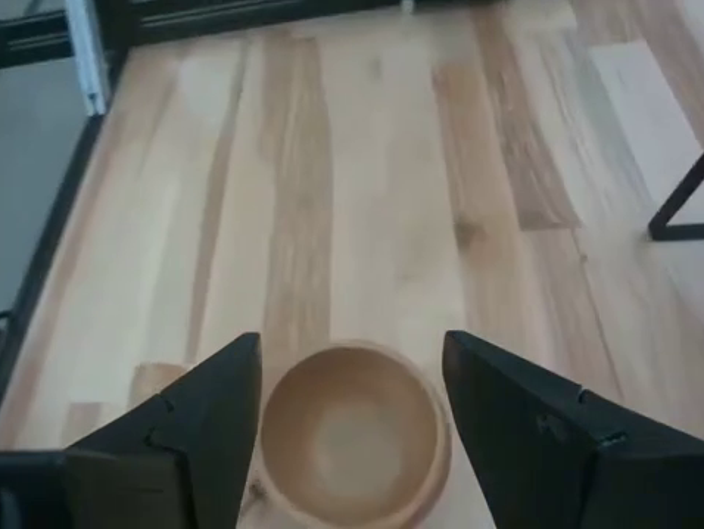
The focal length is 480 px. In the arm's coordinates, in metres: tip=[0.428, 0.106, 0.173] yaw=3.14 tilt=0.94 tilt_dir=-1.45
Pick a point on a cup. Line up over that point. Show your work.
Cup: pixel (348, 432)
Going straight down, the gripper lands at: (382, 478)
Offset right in the picture ≈ -0.016 m
Offset up in the picture ≈ 0.024 m
Picture right, in the arm's axes = (cos(yaw), sin(yaw)) = (cos(3.14), sin(3.14)) = (-1.000, 0.002)
Picture up, in the arm's axes = (-sin(yaw), cos(yaw)) = (-0.002, -1.000)
Move = offset right × picture right + offset up × picture up = -0.016 × (-1.000, 0.002) + 0.024 × (-0.002, -1.000) = (0.016, -0.024) m
Goal = tip + move = (0.428, 0.106) + (0.016, -0.024) = (0.444, 0.082) m
Length of the move = √(0.016² + (-0.024)²) = 0.029 m
Lined up to begin with (within 0.02 m)? 0.029 ≥ 0.02, so no
